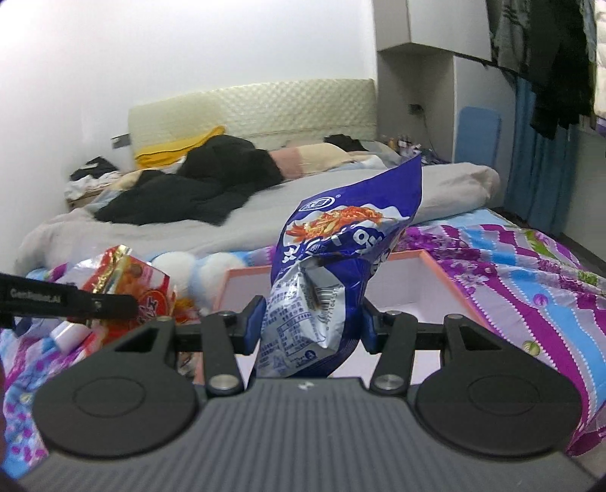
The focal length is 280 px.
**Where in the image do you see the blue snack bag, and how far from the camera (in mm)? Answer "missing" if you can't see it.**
(340, 265), 122 mm

